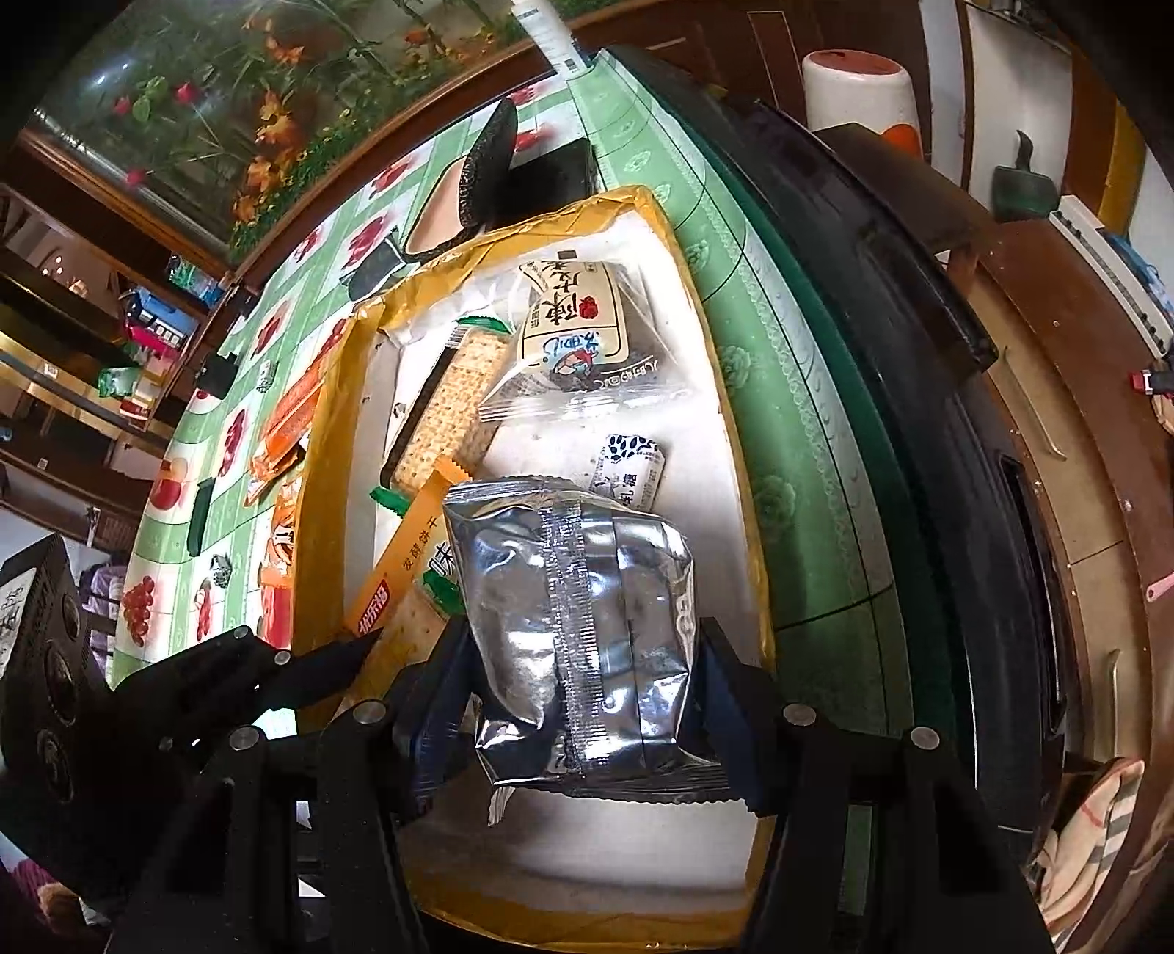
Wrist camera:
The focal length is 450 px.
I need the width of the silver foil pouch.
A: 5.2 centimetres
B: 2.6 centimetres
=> A
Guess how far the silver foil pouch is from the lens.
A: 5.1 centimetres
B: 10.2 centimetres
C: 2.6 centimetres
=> B
